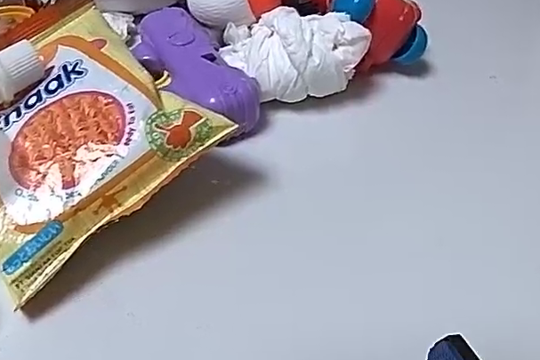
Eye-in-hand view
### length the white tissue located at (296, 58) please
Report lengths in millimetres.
58 mm

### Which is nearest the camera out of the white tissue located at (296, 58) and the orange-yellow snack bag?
The orange-yellow snack bag

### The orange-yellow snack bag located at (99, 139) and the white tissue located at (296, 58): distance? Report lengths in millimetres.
87 mm

